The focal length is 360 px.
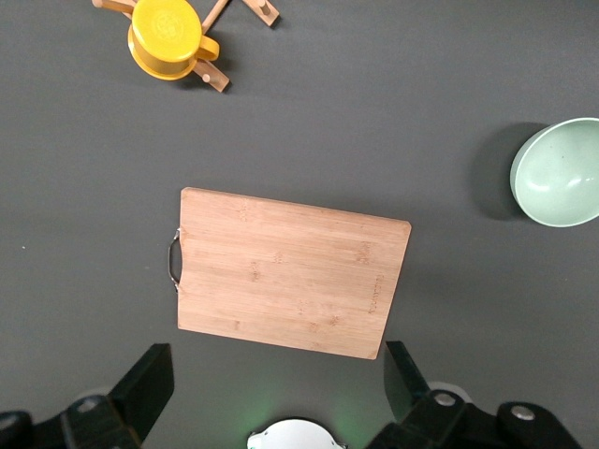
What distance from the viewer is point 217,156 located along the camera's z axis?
1.663 feet

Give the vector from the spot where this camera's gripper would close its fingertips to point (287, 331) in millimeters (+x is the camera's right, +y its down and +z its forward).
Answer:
(-13, 104, 419)

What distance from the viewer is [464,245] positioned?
1.743 ft

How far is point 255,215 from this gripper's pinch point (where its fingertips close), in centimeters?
36.8

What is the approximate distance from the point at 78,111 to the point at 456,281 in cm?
59.8

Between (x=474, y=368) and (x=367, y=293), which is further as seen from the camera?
(x=474, y=368)

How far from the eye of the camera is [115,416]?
3.92 inches

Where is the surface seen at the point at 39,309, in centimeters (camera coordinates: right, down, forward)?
(-44.5, 13.7, 61.0)

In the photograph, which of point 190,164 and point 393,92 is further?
point 190,164

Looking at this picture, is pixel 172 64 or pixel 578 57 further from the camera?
pixel 578 57

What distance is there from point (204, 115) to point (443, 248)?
1.275ft

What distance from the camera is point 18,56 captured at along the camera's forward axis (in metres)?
0.48

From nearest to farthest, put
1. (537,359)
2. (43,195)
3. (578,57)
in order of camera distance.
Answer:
(578,57) → (43,195) → (537,359)

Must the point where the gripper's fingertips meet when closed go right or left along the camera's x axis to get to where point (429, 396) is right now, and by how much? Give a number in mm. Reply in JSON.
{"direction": "right", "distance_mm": 48}

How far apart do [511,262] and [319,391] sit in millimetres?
380

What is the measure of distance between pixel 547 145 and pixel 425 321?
30.5 centimetres

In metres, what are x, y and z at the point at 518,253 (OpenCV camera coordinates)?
(0.320, 0.038, 0.531)

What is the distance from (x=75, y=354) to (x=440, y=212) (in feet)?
2.16

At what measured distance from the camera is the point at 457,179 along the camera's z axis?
0.50m

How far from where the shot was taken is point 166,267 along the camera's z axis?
570mm

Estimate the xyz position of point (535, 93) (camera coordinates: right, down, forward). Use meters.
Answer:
(0.298, -0.173, 0.458)

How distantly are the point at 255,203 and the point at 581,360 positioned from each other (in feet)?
1.91

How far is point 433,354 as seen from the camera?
597mm

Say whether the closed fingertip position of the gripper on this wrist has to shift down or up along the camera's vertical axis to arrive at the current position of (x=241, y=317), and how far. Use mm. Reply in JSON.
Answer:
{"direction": "down", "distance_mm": 80}

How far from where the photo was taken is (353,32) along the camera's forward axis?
1.464ft

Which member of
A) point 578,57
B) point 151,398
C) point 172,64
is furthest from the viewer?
point 578,57

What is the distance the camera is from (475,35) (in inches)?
17.31
